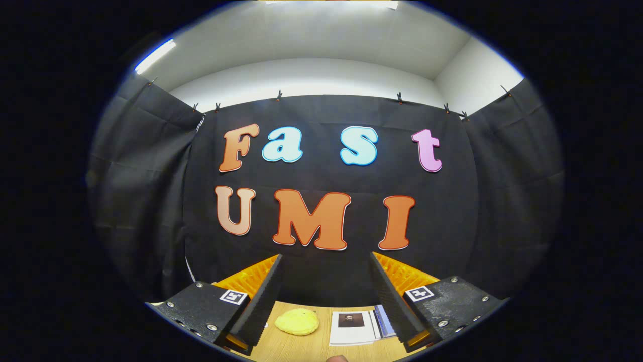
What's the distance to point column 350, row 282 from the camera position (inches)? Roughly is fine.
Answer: 28
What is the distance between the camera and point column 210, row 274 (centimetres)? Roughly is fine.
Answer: 78
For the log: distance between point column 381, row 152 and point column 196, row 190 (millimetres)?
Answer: 1300
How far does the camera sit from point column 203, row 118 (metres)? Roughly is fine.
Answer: 1.12
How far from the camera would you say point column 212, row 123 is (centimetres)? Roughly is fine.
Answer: 109
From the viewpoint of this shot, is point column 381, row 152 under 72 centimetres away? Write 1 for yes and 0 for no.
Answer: 0
